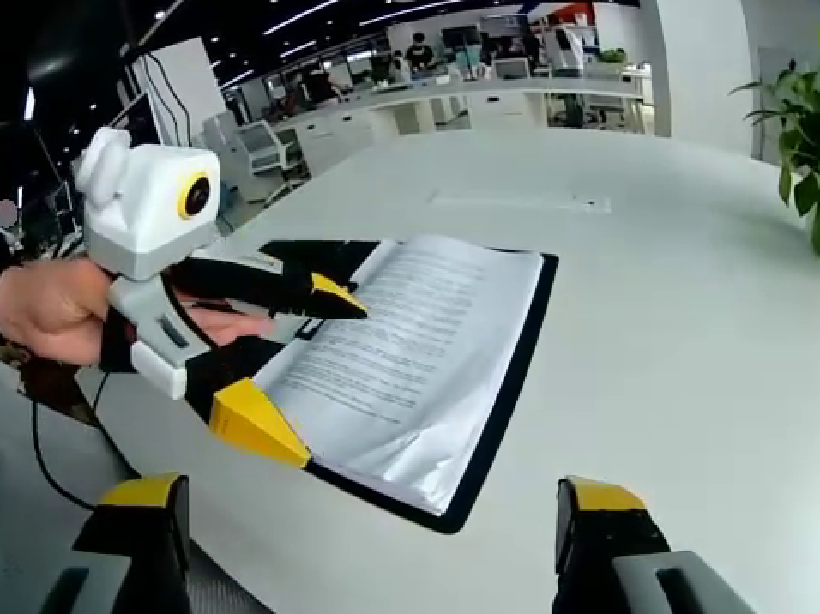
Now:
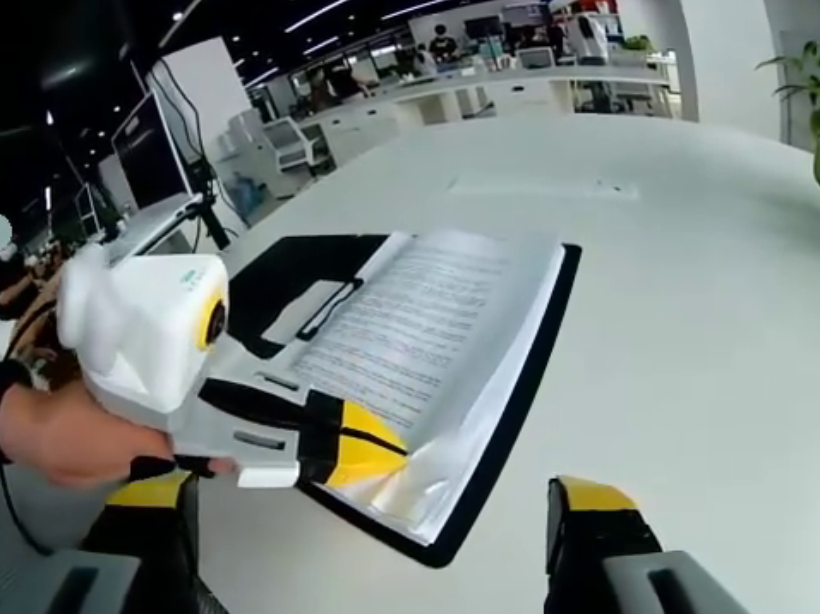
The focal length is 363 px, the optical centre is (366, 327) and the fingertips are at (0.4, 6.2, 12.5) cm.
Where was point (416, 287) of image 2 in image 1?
[406, 286]
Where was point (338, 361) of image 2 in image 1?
[340, 352]
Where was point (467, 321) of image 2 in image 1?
[457, 318]
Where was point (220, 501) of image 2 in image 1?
[227, 483]
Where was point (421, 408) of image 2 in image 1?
[421, 391]
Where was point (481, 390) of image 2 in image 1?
[475, 378]
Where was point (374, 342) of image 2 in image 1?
[372, 335]
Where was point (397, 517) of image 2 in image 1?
[411, 487]
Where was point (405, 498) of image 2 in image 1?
[417, 471]
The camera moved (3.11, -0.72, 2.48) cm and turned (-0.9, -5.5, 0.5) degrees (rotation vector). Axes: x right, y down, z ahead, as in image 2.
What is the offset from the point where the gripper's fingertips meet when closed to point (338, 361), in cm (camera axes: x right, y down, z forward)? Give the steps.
Match in image 1: (340, 352)
Lens distortion: small
With the camera's turn undone = (340, 352) rotated by (0.9, 5.5, -0.5) degrees = (375, 346)
Parallax in x = 375 - 338 = 37 px
Pixels from centre = 375 - 366 = 9 px
Depth = (focal length * move right - pixels from centre * move ahead) / parallax = (363 * 3.11 - 9 * 2.48) / 37 = (1128.93 - 22.32) / 37 = 1106.61 / 37 = 29.9 cm
Right of the camera = (x - centre x) * depth / focal length = (338 - 366) * 29.9 / 363 = -2.3 cm
Down from the camera = (y - centre y) * depth / focal length = (361 - 327) * 29.9 / 363 = 2.8 cm
From the fingertips = (right, down, depth) - fingertips = (-2.3, 2.8, 29.9) - (0.4, 6.2, 12.5) = (-2.7, -3.4, 17.4) cm
If I closed now, would that point be between the fingertips? no
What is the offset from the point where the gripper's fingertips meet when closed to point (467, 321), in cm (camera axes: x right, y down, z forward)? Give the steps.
Match in image 1: (457, 318)
Lens distortion: small
With the camera's turn undone = (457, 318) rotated by (0.9, 5.5, -0.5) degrees = (495, 311)
Parallax in x = 495 - 467 = 28 px
Pixels from centre = 495 - 366 = 129 px
Depth = (focal length * move right - pixels from centre * move ahead) / parallax = (363 * 3.11 - 129 * 2.48) / 28 = (1128.93 - 319.92) / 28 = 809.01 / 28 = 28.9 cm
Right of the camera ~ 8.3 cm
Down from the camera ~ -0.5 cm
From the fingertips = (right, down, depth) - fingertips = (8.3, -0.5, 28.9) - (0.4, 6.2, 12.5) = (7.9, -6.7, 16.4) cm
If I closed now, would that point be between the fingertips? no
